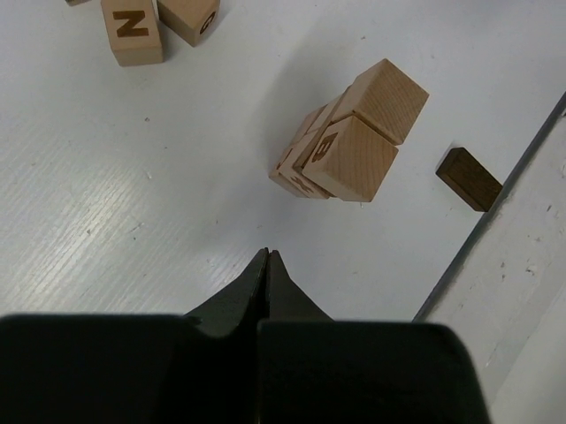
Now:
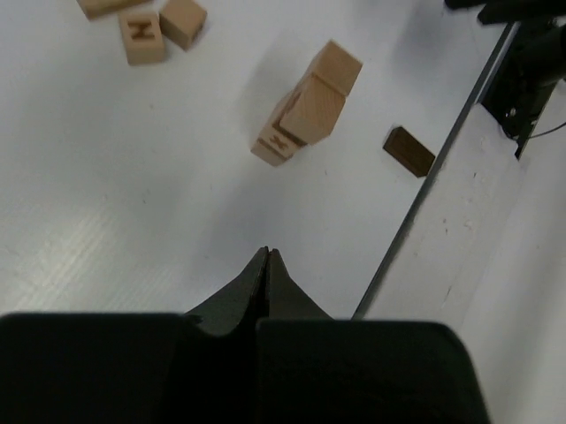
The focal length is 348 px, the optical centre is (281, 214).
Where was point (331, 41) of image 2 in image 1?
[386, 60]
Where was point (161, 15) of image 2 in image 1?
[158, 1]
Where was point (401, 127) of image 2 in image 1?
[462, 148]
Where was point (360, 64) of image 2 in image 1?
[426, 95]
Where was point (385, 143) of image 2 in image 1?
[439, 167]
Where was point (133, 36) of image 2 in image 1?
[120, 32]
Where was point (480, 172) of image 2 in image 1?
[557, 205]
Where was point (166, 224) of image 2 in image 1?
[160, 266]
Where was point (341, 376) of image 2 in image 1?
on the gripper
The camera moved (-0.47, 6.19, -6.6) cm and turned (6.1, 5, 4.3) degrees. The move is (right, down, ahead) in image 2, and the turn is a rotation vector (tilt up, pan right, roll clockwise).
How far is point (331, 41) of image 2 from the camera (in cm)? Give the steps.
Same point in image 1: (386, 60)
Lens distortion: small
Without the rotation = (386, 60) rotated by (-6.1, -5, -4.3) degrees = (340, 99)
Parallax in y = 99 − 41 = 58 px
Pixels from centre = 99 − 214 = -115 px
Depth = (focal length × move down − pixels from centre × move ahead) / parallax = (348 × 6.19 − (-115) × (-6.6)) / 58 = (2154.12 − 759) / 58 = 1395.12 / 58 = 24.1 cm
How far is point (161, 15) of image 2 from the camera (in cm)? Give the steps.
Same point in image 1: (158, 1)
Lens distortion: small
Without the rotation = (158, 1) rotated by (-6.1, -5, -4.3) degrees = (117, 53)
Parallax in x = 117 − 161 = -44 px
Pixels from centre = 117 − 281 = -164 px
Depth = (focal length × move right − pixels from centre × move ahead) / parallax = (348 × (-0.47) − (-164) × (-6.6)) / (-44) = (-163.56 − 1082.4) / (-44) = -1245.96 / (-44) = 28.3 cm
